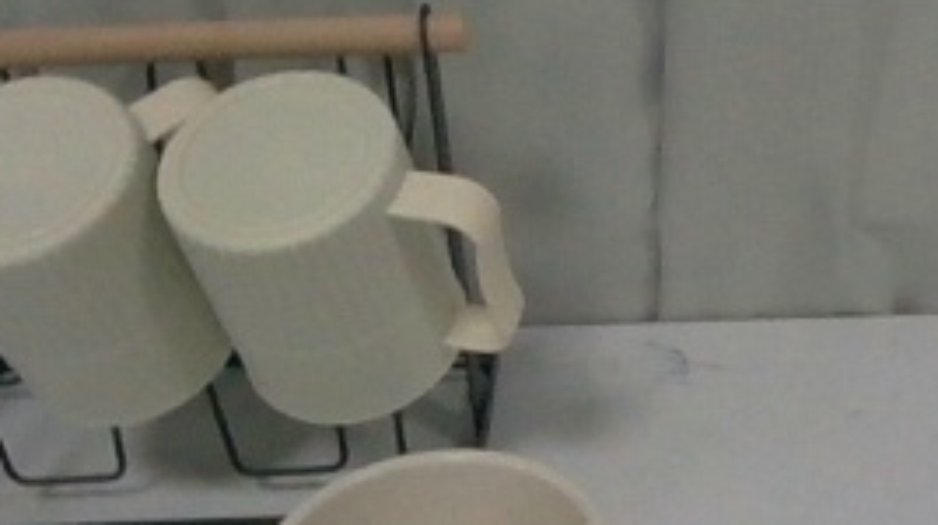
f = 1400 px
Query: How far should the jaws open to grab the small white mug @ (306,218) (centimetres)?
Result: Edge to edge, the small white mug @ (306,218) spans 8.6 cm.
